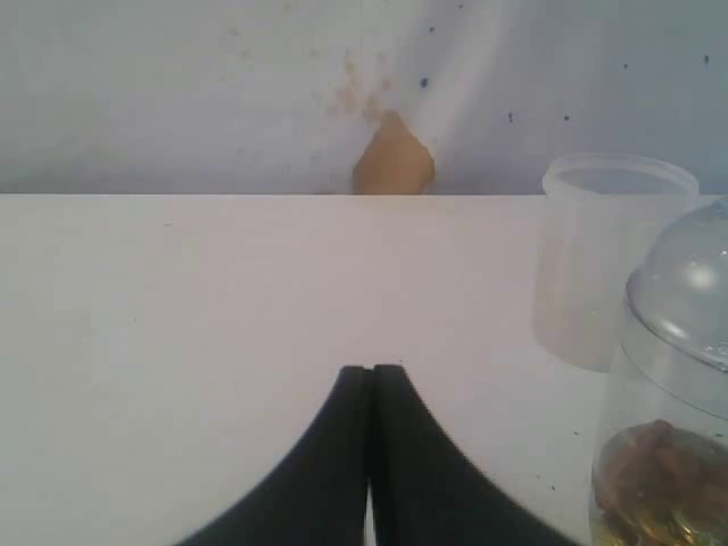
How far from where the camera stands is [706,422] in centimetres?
20.0

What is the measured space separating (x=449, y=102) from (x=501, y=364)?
15.52 inches

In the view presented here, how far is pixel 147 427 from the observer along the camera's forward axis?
37.0cm

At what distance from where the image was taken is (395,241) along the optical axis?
0.602 meters

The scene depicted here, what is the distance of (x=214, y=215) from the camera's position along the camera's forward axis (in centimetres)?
65.8

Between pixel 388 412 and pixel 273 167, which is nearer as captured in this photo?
pixel 388 412

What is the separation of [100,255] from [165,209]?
0.387 ft

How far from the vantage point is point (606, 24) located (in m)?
0.668

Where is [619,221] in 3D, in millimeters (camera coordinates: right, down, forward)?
(165, -17, 361)

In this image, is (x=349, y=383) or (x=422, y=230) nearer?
(x=349, y=383)

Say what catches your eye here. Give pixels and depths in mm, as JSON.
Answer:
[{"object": "measuring cup", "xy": [592, 273], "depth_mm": 384}]

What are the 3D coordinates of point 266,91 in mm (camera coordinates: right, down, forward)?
(-117, -193, 693)

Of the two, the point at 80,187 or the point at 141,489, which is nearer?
the point at 141,489

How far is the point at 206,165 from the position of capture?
0.740 meters

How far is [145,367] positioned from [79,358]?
0.178 feet

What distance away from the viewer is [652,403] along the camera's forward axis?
0.215m

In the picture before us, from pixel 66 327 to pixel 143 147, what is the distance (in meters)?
0.326

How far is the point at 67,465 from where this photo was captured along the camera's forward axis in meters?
0.342
